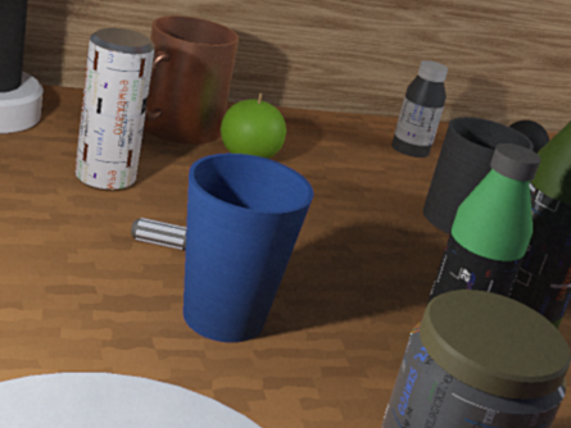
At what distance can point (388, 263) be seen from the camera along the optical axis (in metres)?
0.769

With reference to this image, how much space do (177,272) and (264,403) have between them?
153 mm

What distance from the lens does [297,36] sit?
103.1 cm

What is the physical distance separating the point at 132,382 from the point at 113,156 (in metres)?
0.271

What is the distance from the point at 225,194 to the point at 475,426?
25.6 centimetres

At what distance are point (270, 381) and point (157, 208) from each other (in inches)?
9.14

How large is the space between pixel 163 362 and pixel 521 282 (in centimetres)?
28.7

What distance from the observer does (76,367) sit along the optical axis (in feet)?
1.876

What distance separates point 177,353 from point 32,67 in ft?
1.613

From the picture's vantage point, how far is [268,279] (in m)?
0.603

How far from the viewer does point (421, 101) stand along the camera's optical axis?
0.960 metres

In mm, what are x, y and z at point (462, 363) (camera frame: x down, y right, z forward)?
(77, 91, 461)

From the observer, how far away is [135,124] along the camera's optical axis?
0.757 meters

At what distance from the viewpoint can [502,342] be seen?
48.0 centimetres

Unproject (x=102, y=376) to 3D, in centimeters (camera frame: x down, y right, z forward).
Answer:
(9.7, -11.0, 54.0)

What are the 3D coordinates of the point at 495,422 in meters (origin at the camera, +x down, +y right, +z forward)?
(0.107, 0.108, 0.464)

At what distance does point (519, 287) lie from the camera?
2.292 feet

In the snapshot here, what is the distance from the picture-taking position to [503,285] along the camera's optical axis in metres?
0.610
